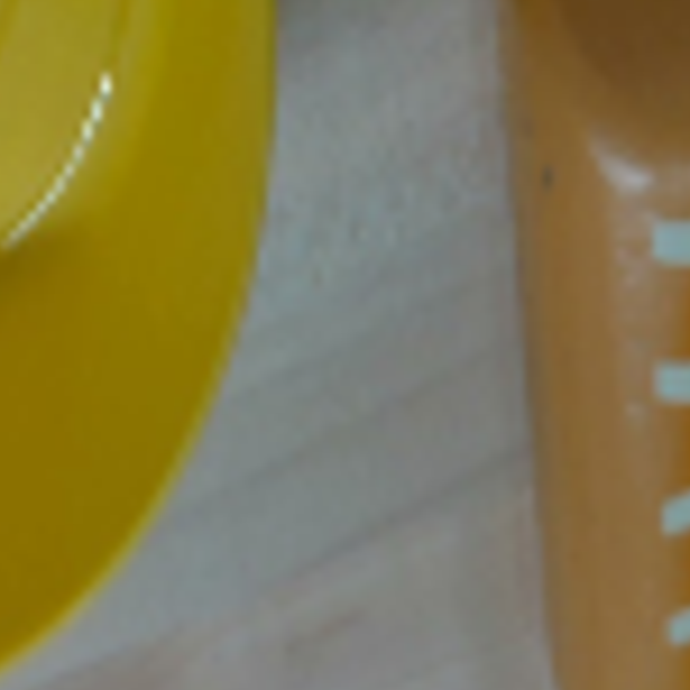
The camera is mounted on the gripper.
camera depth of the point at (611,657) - 6.4 in
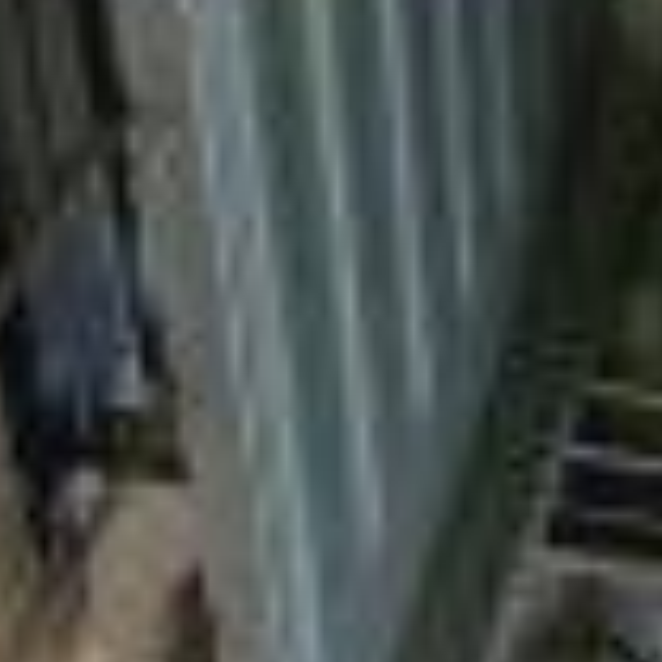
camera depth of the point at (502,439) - 10.6 in
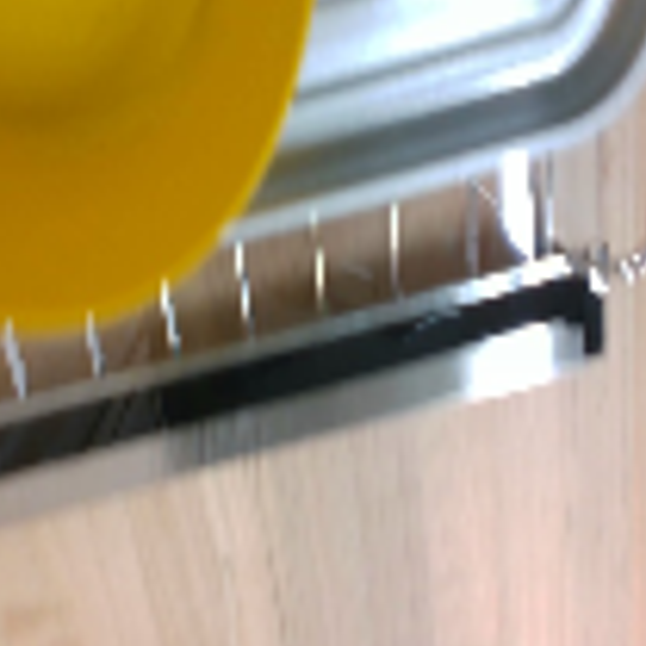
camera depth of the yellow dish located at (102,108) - 7.3 in
